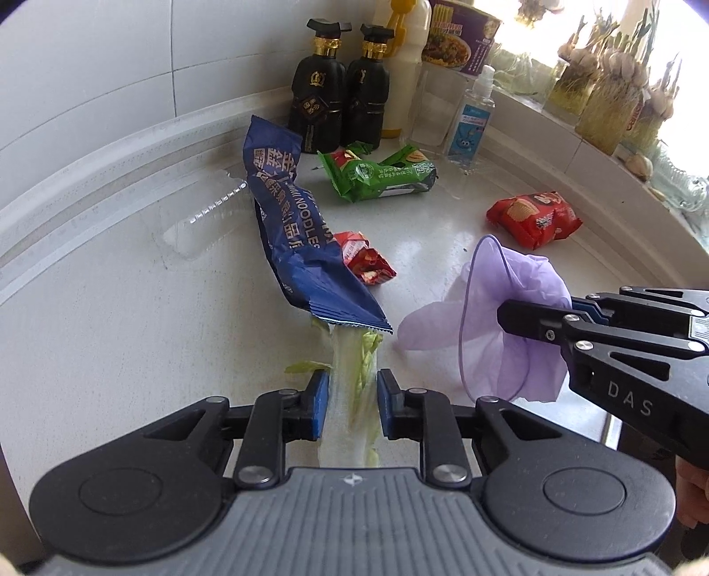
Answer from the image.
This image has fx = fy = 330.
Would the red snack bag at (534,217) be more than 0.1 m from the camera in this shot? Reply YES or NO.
YES.
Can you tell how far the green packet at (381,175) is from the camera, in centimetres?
Around 26 cm.
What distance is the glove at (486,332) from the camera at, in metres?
Around 0.16 m.
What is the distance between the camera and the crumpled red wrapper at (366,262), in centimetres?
Around 21 cm.
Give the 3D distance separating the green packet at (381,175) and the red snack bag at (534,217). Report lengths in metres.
Around 0.14 m.
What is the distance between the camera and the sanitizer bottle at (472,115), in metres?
Around 0.30 m.
